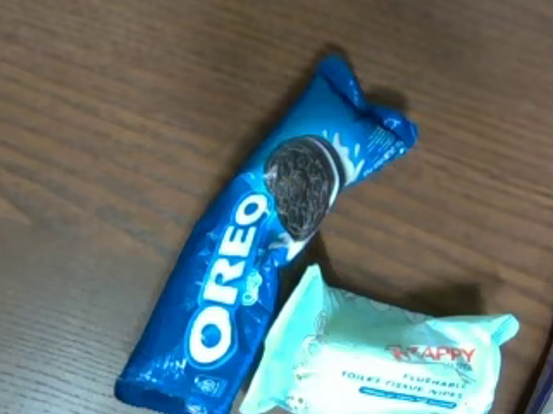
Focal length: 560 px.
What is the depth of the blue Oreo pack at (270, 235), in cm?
27.9
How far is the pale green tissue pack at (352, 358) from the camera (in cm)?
26.8
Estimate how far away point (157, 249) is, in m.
0.29
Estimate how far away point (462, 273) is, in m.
0.30
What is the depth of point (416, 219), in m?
0.29
